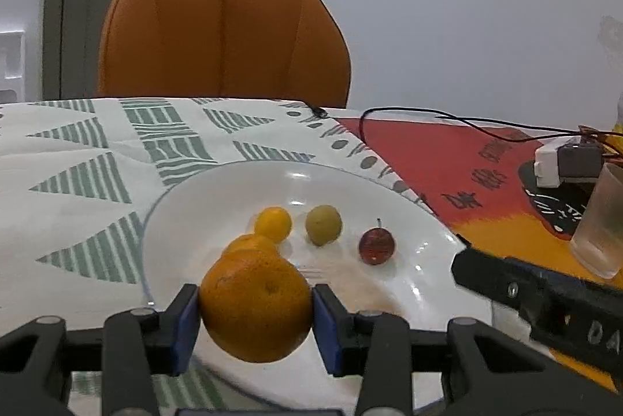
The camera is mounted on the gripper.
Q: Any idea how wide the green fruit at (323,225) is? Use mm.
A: ~26 mm
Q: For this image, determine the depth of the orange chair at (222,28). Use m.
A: ~0.732 m
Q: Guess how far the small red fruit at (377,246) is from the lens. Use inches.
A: ~10.9 in
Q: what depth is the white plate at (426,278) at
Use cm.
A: ~26.3 cm
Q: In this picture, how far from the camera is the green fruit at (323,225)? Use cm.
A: ~28.5 cm
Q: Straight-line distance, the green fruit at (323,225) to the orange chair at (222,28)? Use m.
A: ~0.556 m
